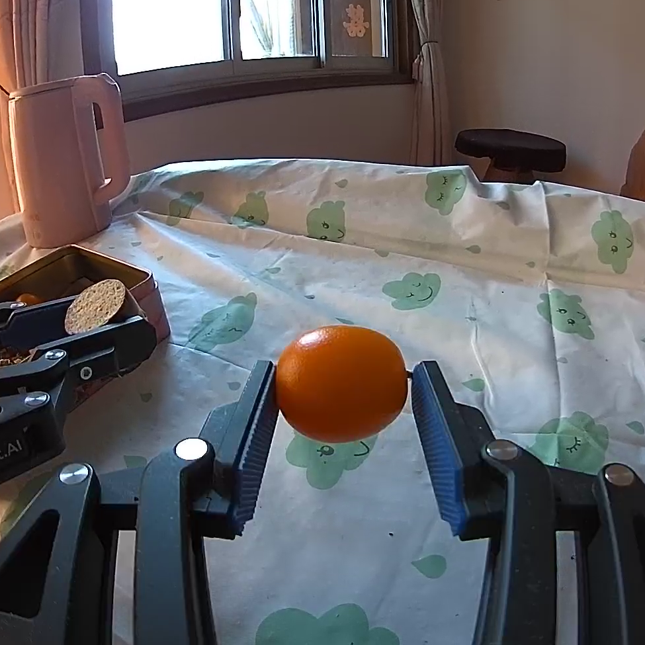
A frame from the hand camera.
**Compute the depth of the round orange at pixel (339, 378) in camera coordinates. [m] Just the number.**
0.103

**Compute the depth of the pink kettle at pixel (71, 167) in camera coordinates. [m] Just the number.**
0.420

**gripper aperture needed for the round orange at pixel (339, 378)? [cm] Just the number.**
3.6

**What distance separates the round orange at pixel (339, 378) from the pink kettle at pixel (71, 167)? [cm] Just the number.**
49.1

